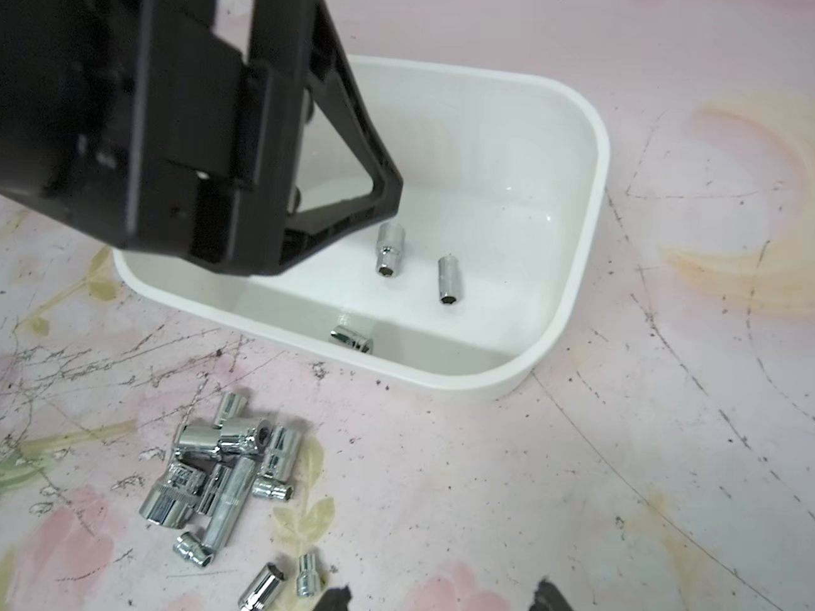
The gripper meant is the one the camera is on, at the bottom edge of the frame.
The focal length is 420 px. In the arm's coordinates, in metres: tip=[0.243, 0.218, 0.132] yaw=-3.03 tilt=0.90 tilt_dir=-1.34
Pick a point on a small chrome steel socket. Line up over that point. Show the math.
Small chrome steel socket: pixel (266, 586)
Going straight down, the gripper lands at: (470, 591)
Offset right in the image ≈ -0.102 m
Offset up in the image ≈ 0.000 m
Image right, in the arm's axes = (cos(yaw), sin(yaw)) = (cos(-3.03), sin(-3.03)) = (-0.994, -0.111)
Image up, in the arm's axes = (-sin(yaw), cos(yaw)) = (0.111, -0.994)
Move = offset right · image right + offset up · image up = -0.102 · (-0.994, -0.111) + 0.000 · (0.111, -0.994) = (0.101, 0.011) m
New position = tip + move = (0.243, 0.218) + (0.101, 0.011) = (0.344, 0.229) m
Distance to move = √(0.101² + 0.011²) = 0.102 m
Lined up to begin with (within 0.02 m)? 0.102 ≥ 0.02, so no
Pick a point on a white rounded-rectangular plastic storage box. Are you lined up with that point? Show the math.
White rounded-rectangular plastic storage box: pixel (497, 143)
Going straight down, the gripper lands at: (470, 591)
Offset right in the image ≈ 0.025 m
Offset up in the image ≈ 0.225 m
Image right, in the arm's axes = (cos(yaw), sin(yaw)) = (cos(-3.03), sin(-3.03)) = (-0.994, -0.111)
Image up, in the arm's axes = (-sin(yaw), cos(yaw)) = (0.111, -0.994)
Move = offset right · image right + offset up · image up = 0.025 · (-0.994, -0.111) + 0.225 · (0.111, -0.994) = (0.000, -0.226) m
New position = tip + move = (0.243, 0.218) + (0.000, -0.226) = (0.243, -0.008) m
Distance to move = √(0.000² + (-0.226)²) = 0.226 m
Lined up (within 0.02 m)? 0.226 ≥ 0.02, so no
